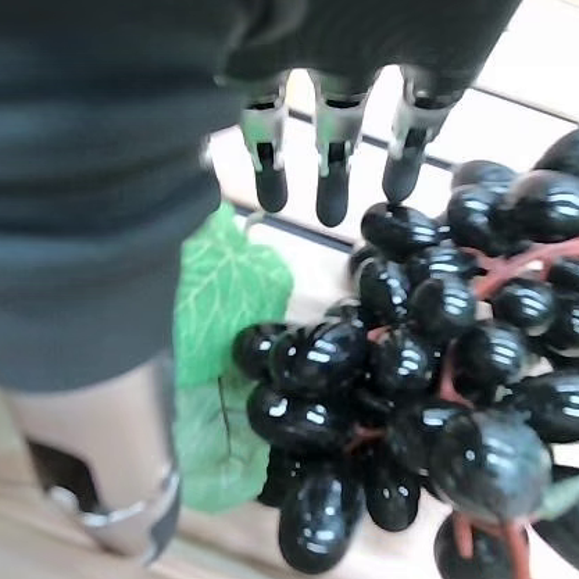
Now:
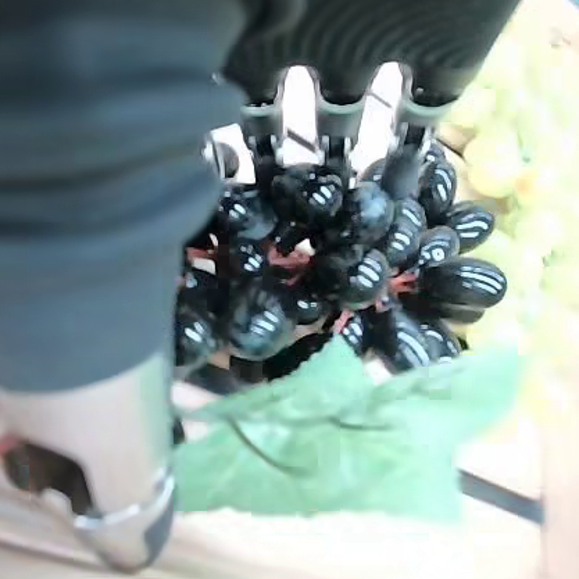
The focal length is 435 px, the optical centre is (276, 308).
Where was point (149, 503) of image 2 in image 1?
on the gripper
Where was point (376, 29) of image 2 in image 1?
on the gripper
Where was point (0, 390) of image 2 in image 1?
on the gripper
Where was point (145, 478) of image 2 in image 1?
on the gripper
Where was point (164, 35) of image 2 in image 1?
on the gripper
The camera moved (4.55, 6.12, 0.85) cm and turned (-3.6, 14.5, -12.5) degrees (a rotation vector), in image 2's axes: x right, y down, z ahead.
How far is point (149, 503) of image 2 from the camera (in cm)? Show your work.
Same point in image 1: it moves with the camera, so can't triangulate
Depth ≈ 7.7 cm
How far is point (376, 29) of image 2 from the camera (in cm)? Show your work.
Same point in image 1: it moves with the camera, so can't triangulate
Depth ≈ 7.8 cm
